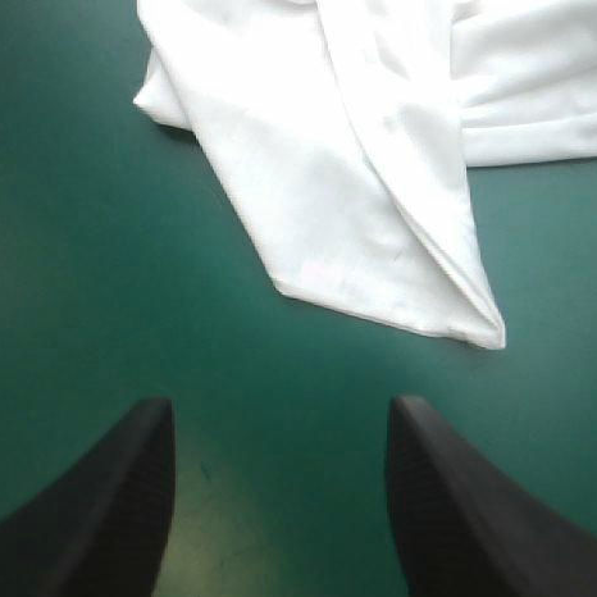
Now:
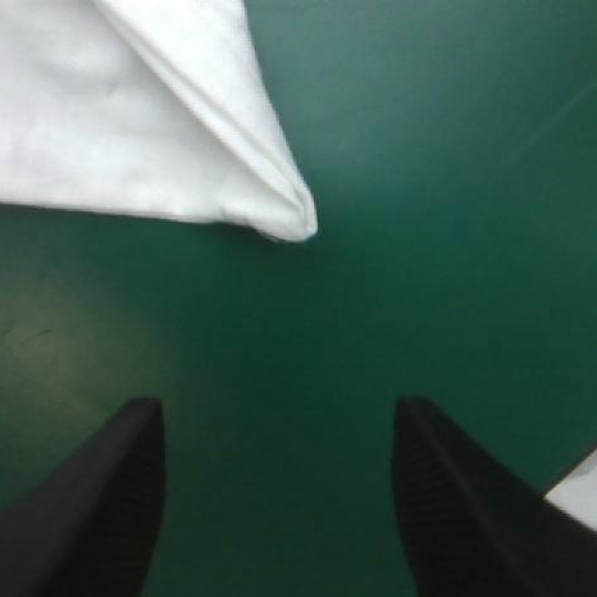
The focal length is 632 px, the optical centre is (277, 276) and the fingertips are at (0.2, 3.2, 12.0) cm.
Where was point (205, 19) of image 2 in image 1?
[455, 226]
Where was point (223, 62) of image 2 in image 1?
[462, 246]
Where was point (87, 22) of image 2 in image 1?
[392, 222]
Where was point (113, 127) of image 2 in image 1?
[393, 277]
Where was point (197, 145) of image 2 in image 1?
[438, 292]
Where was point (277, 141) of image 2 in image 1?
[487, 291]
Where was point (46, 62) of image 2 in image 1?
[368, 239]
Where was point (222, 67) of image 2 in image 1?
[461, 248]
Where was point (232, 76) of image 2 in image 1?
[466, 254]
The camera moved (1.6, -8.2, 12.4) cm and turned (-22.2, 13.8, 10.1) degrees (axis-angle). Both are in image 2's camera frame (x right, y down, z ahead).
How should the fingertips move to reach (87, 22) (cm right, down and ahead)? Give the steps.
Match in image 1: (392, 222)
Lens distortion: small
Corrected for the turn = (392, 222) rotated by (22.2, -13.8, -10.1) degrees = (206, -53)
Disparity in x = 206 - 87 = 119 px
Pixels from centre = 206 - 277 = -71 px
Depth = (focal length * move right - pixels from centre * move ahead) / disparity = (632 * 1.6 - (-71) * 12.4) / 119 = (1011.2 - (-880.4)) / 119 = 1891.6 / 119 = 15.9 cm
Right of the camera = (x - centre x) * depth / focal length = (87 - 277) * 15.9 / 632 = -4.8 cm
Down from the camera = (y - centre y) * depth / focal length = (22 - 276) * 15.9 / 632 = -6.4 cm
Offset = (right, down, depth) - fingertips = (-4.8, -6.4, 15.9) - (0.2, 3.2, 12.0) = (-5.0, -9.6, 3.9) cm
Between the fingers? no
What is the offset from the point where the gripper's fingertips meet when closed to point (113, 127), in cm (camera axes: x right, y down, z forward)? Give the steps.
Match in image 1: (393, 277)
Lens distortion: small
Corrected for the turn = (393, 277) rotated by (22.2, -13.8, -10.1) degrees = (217, 13)
Disparity in y = 13 - 127 = -114 px
Pixels from centre = 13 - 276 = -263 px
Depth = (focal length * move down - pixels from centre * move ahead) / disparity = (632 * (-8.2) - (-263) * 12.4) / (-114) = (-5182.4 - (-3261.2)) / (-114) = -1921.2 / (-114) = 16.9 cm
Right of the camera = (x - centre x) * depth / focal length = (113 - 277) * 16.9 / 632 = -4.4 cm
Down from the camera = (y - centre y) * depth / focal length = (127 - 276) * 16.9 / 632 = -4.0 cm
Offset = (right, down, depth) - fingertips = (-4.4, -4.0, 16.9) - (0.2, 3.2, 12.0) = (-4.6, -7.2, 4.9) cm
Between the fingers? no
